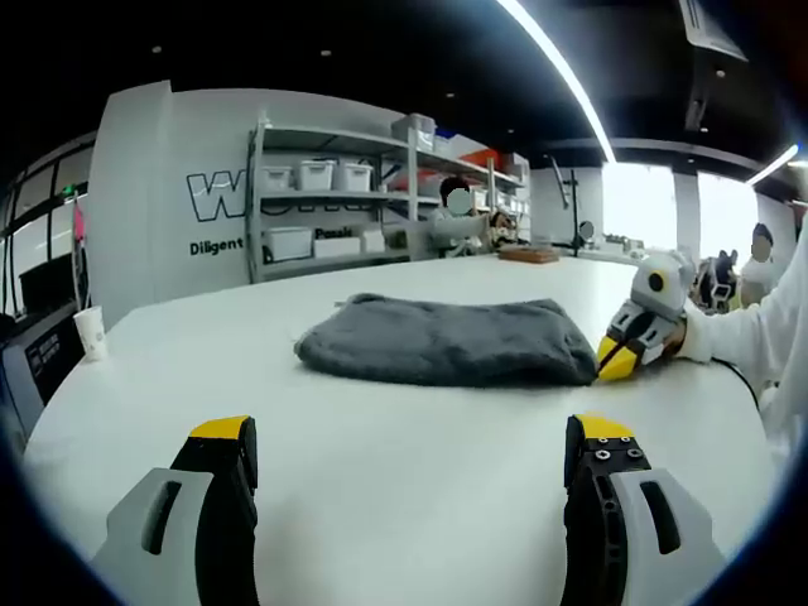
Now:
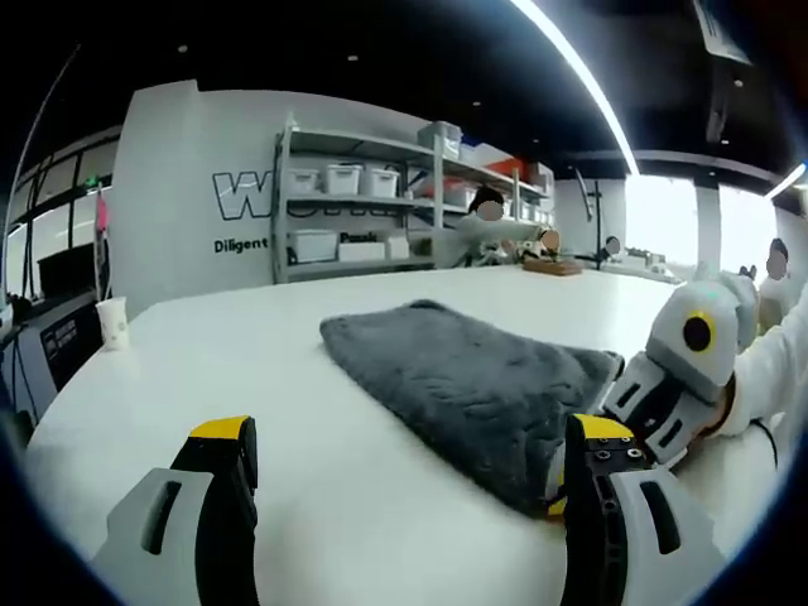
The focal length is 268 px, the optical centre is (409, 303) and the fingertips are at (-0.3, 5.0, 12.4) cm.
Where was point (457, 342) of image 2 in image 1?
[437, 328]
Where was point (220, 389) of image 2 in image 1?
[202, 392]
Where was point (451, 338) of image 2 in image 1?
[430, 325]
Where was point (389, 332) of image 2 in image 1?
[368, 324]
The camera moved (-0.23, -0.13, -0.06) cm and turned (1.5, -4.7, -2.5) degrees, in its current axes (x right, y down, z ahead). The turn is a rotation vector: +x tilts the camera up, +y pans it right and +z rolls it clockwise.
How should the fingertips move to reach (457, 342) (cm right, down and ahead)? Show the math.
Match in image 1: (437, 328)
Lens distortion: small
With the camera's turn undone = (437, 328) rotated by (-1.5, 4.7, 2.5) degrees = (458, 337)
Parallax in y = 337 - 342 = -5 px, too small to triangulate
Estimated depth ≈ 29.4 cm
Right of the camera ≈ 5.4 cm
Down from the camera ≈ 4.4 cm
Offset = (right, down, depth) - fingertips = (5.4, 4.4, 29.4) - (-0.3, 5.0, 12.4) = (5.7, -0.6, 17.0) cm
Between the fingers? no
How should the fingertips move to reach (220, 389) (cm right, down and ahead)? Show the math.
Match in image 1: (202, 392)
Lens distortion: too large to triangulate
Estimated depth ≈ 21.9 cm
Right of the camera ≈ -19.8 cm
Down from the camera ≈ 9.1 cm
Offset = (right, down, depth) - fingertips = (-19.8, 9.1, 21.9) - (-0.3, 5.0, 12.4) = (-19.5, 4.1, 9.5) cm
Between the fingers? no
